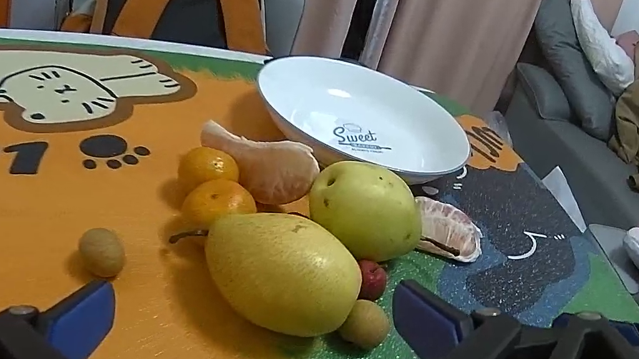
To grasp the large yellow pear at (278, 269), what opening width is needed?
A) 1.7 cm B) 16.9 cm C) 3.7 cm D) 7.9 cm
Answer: D
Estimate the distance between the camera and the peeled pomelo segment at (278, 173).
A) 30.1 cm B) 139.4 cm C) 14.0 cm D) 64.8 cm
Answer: A
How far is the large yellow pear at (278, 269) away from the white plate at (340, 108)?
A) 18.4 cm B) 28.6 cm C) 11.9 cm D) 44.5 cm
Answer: B
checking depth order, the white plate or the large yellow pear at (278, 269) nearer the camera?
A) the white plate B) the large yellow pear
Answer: B
